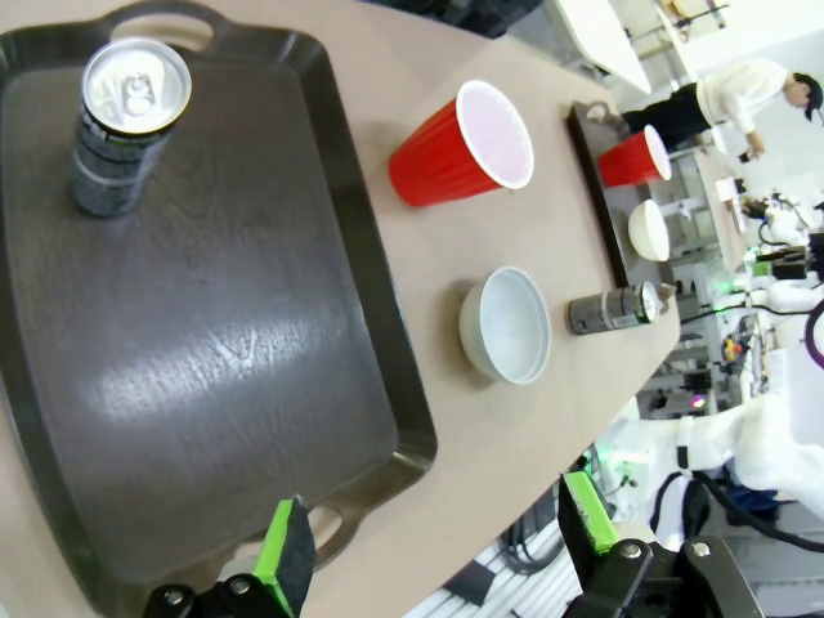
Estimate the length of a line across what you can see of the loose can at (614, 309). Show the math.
Physical size ≈ 4.9 cm
Endpoints: (610, 291), (620, 329)
Size in pixels = sqrt((620 - 610)^2 + (329 - 291)^2) = 39 px
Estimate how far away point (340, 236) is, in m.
0.385
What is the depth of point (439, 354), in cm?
44.5
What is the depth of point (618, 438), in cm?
95.2
